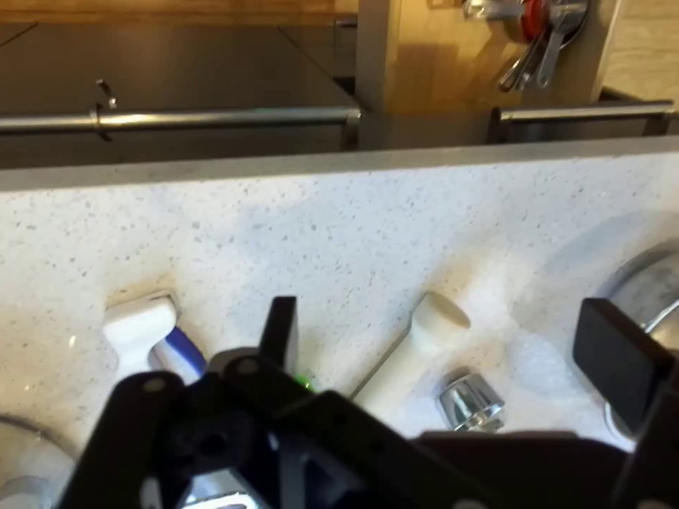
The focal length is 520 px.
(1) Tell me if the small metal cup at (471, 402) is beyond 200 millimetres from the camera.
Solution: yes
(2) Verify: the spot at pixel (426, 487) has smaller depth from the camera than the wooden stick at (407, 357).
Solution: yes
(3) Is it the spot at pixel (228, 248) or the spot at pixel (368, 394) that's farther from the camera? Reply in plain English.
Solution: That would be the spot at pixel (368, 394).
(4) I'd like the distance from the camera to the spot at pixel (42, 370). In millimetres, please. Reply in plain English.
Solution: Close to 345 millimetres.
